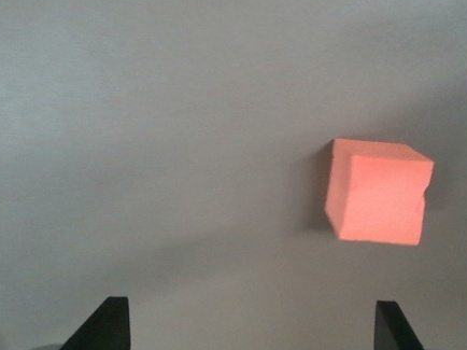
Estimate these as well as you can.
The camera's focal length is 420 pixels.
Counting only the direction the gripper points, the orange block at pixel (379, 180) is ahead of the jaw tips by 12.6 cm.
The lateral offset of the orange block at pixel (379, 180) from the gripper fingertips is 7.9 cm right.
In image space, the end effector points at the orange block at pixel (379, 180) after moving up.
